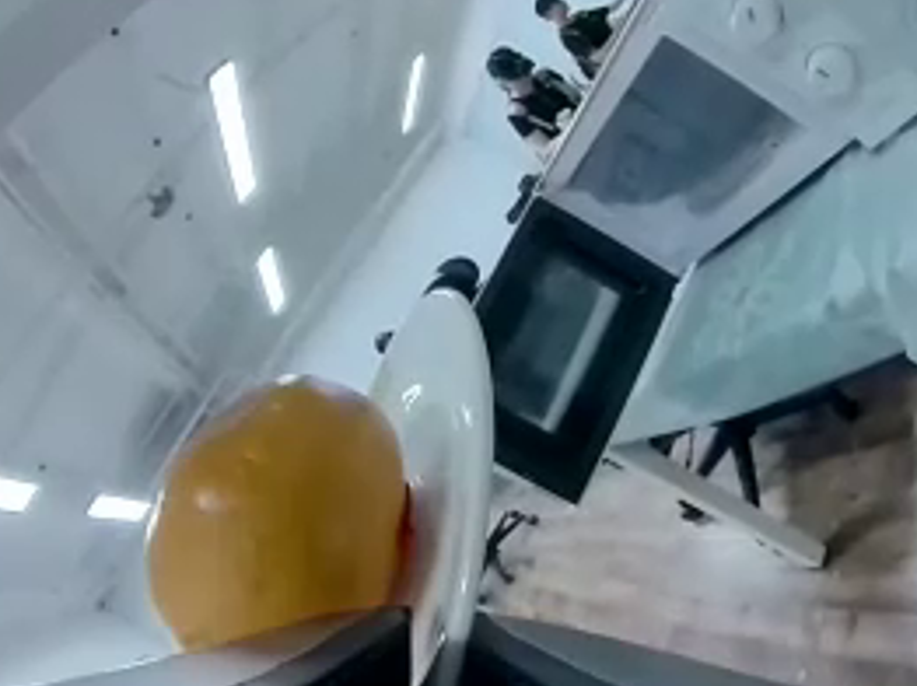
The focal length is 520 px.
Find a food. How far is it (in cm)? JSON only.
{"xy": [278, 523], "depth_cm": 9.2}
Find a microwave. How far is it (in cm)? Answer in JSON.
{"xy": [775, 43], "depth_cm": 34.8}
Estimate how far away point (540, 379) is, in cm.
66.7
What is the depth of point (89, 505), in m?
4.27
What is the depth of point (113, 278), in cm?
352.8
